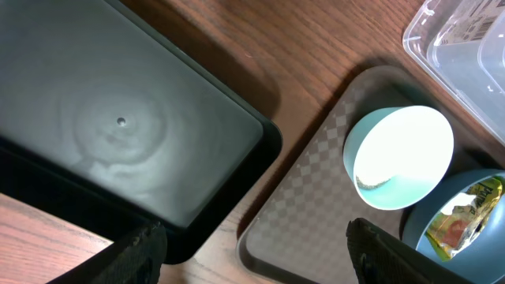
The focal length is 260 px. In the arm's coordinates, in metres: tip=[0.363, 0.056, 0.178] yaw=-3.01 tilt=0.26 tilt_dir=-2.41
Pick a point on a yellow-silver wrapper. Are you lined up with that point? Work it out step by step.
Yellow-silver wrapper: at (456, 226)
Spot straight below the gripper: (216, 120)
Offset right in the image ~ 0.297 m
Offset up in the image ~ -0.137 m
Image right, in the arm's axes = (cos(yaw), sin(yaw)) = (cos(-3.01), sin(-3.01)) = (-0.991, -0.131)
Image up, in the arm's axes = (-sin(yaw), cos(yaw)) = (0.131, -0.991)
Move = offset right * image right + offset up * image up = 0.297 * (-0.991, -0.131) + (-0.137) * (0.131, -0.991) = (-0.312, 0.097) m
Goal = tip + move = (0.363, 0.056) + (-0.312, 0.097) = (0.051, 0.153) m
Distance to move = sqrt((-0.312)**2 + 0.097**2) = 0.327 m
Lined up (within 0.02 m)? 0.327 >= 0.02, so no
